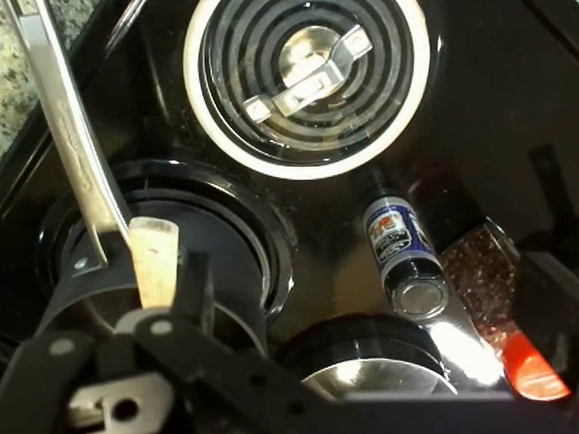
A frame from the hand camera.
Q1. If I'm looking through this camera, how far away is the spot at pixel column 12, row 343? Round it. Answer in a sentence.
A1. Seen from the camera, the spot at pixel column 12, row 343 lies at a depth of 22 inches.

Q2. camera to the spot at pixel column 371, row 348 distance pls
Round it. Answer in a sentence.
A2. In this image, the depth of the spot at pixel column 371, row 348 is roughly 22 inches.

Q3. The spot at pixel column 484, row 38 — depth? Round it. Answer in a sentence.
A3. From where the picture was taken, the spot at pixel column 484, row 38 is about 17 inches away.

